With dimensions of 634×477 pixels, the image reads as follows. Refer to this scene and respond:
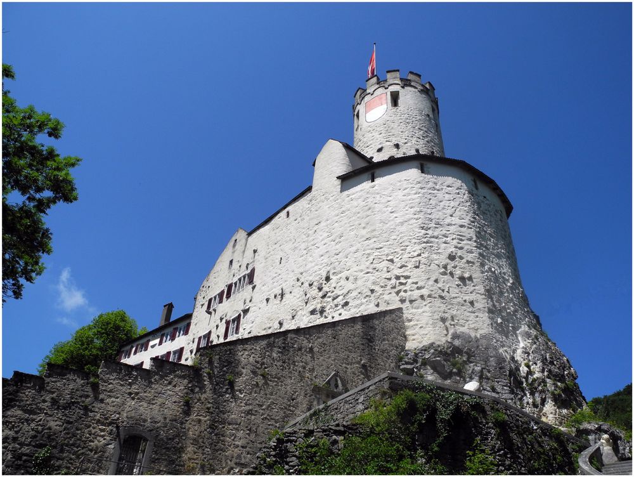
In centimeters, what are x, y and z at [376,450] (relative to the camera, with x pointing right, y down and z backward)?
(115, 407, -930)

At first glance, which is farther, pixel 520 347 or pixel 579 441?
pixel 520 347

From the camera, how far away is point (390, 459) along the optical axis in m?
9.22

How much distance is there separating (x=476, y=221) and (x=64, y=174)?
1510 cm

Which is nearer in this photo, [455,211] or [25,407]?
[25,407]

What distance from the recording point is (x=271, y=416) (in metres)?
12.3

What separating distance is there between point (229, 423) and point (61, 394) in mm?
3785

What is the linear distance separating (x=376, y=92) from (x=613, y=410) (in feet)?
83.7

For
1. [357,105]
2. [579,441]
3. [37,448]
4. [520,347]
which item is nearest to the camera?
[37,448]

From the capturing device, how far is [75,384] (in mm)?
10703

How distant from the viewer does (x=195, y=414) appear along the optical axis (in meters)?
11.5

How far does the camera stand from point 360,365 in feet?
48.9

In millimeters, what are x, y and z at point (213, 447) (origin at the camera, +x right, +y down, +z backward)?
(-2410, 4857, -11234)

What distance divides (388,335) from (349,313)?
96.5 inches

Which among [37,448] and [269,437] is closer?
[37,448]

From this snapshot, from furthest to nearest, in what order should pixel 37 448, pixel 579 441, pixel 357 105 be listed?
pixel 357 105, pixel 579 441, pixel 37 448

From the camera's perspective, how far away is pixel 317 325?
48.6ft

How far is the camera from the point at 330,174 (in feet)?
79.9

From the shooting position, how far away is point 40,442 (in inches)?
389

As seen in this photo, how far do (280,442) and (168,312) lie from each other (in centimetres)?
2970

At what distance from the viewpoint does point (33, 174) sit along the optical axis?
36.8ft

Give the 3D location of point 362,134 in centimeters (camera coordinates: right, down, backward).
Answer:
(278, -626, -2920)

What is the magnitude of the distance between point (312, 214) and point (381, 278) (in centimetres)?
652
